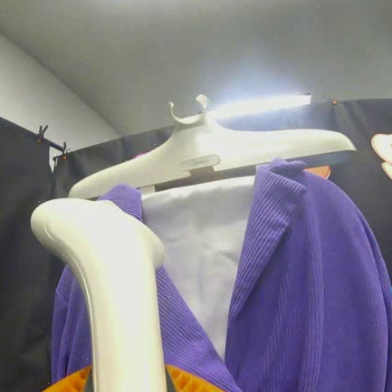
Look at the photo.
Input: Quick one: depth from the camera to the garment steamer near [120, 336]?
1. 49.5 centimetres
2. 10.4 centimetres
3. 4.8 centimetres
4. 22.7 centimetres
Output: 2
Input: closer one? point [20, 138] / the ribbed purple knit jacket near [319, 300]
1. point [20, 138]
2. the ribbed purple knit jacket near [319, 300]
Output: 2
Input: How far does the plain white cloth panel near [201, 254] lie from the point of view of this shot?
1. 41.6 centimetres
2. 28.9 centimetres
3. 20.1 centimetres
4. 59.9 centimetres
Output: 2
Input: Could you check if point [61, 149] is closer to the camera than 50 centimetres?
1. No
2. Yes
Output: 1
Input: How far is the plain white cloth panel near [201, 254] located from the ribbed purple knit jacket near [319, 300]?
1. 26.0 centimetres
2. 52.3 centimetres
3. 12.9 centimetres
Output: 3
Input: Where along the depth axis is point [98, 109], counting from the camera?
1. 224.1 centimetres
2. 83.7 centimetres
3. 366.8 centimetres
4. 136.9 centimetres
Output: 1
